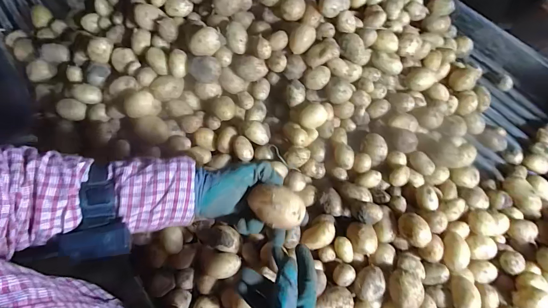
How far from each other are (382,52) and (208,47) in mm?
353

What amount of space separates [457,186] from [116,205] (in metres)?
0.594

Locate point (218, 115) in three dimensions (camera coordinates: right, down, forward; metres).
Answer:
(-0.108, -0.076, 0.615)

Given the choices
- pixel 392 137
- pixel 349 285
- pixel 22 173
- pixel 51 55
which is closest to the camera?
pixel 22 173

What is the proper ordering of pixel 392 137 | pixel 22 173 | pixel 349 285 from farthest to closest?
1. pixel 392 137
2. pixel 349 285
3. pixel 22 173

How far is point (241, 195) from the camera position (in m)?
0.423

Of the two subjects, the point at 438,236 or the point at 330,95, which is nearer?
the point at 438,236

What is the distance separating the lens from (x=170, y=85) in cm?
61.6

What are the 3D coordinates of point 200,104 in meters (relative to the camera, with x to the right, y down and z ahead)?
(-0.154, -0.104, 0.658)

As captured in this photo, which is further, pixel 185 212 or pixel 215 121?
pixel 215 121

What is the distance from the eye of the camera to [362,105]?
630mm

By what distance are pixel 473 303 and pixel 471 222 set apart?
0.140 metres

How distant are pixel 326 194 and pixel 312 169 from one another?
0.052m

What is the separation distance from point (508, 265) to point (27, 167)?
2.394ft

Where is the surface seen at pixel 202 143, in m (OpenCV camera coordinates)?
(-0.142, -0.021, 0.621)

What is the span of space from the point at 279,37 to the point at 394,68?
0.250 meters

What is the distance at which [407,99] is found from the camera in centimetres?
63.1

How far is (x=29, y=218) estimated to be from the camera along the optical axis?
34.2 centimetres

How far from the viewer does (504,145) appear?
0.686 metres

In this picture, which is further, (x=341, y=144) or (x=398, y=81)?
(x=398, y=81)

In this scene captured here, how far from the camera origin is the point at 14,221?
12.88 inches

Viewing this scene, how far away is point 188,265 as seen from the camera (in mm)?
553

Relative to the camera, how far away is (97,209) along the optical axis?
371mm
